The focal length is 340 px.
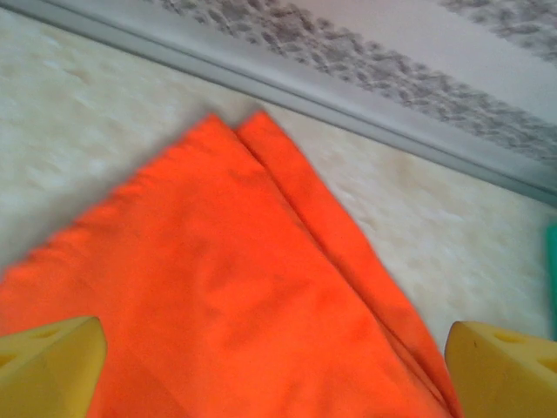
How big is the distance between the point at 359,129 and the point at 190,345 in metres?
0.335

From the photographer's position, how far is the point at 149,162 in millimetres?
354

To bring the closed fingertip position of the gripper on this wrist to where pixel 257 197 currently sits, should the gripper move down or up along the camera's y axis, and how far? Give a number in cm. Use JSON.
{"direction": "up", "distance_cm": 5.0}

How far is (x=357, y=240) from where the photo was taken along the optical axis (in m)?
0.404

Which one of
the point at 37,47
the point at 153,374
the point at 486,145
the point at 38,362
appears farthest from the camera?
the point at 486,145

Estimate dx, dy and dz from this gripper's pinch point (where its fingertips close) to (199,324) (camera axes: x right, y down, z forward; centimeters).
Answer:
(-7.1, 7.4, 23.7)

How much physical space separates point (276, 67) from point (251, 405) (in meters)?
0.371

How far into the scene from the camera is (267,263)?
365 millimetres

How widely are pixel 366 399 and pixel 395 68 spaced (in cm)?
35.8

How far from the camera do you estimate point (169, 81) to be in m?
0.381

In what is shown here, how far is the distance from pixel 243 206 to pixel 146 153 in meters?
0.115

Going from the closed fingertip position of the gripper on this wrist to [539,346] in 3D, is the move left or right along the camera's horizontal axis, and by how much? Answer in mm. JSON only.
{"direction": "right", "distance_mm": 58}

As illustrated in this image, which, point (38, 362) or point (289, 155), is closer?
point (38, 362)

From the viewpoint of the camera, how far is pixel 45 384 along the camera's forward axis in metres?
0.071

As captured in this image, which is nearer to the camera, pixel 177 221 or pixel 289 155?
pixel 177 221

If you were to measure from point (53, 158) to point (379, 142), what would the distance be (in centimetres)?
38.1

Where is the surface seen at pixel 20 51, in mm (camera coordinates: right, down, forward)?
(-251, -159, 337)

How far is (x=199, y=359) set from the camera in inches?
12.73

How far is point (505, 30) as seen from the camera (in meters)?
0.311

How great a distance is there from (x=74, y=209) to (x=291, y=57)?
285 mm

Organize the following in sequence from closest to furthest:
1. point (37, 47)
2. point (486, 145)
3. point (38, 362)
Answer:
point (38, 362) < point (37, 47) < point (486, 145)

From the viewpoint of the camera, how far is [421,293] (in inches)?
17.11

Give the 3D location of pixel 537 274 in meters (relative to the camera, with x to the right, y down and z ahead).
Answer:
(0.398, 0.094, 0.508)

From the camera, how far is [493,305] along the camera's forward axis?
470 millimetres

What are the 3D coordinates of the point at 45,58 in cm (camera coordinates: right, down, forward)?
(-23.1, -15.5, 34.4)

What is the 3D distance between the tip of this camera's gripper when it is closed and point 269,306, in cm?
26.9

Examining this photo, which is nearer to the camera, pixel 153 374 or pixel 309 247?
pixel 153 374
